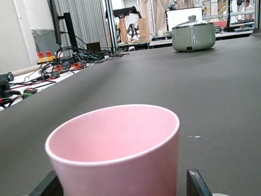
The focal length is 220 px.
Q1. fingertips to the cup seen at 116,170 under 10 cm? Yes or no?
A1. Yes.

